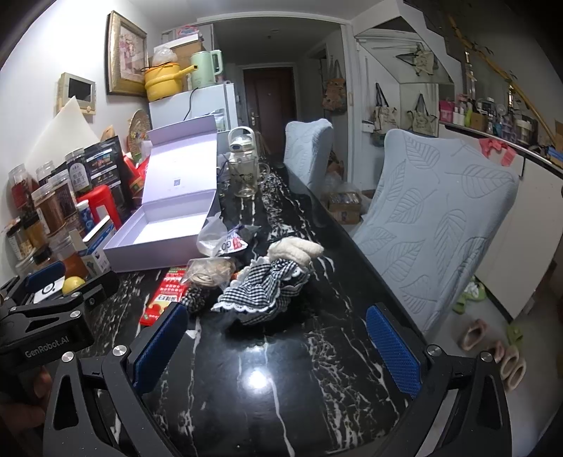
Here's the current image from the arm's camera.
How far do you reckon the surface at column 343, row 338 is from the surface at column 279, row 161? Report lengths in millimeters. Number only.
937
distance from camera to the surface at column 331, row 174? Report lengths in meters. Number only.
2.256
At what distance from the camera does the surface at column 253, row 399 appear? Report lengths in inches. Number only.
6.7
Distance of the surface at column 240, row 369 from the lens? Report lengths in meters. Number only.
0.202
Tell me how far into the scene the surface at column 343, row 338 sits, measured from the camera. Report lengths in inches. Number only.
8.9
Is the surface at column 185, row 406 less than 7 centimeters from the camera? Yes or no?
No.
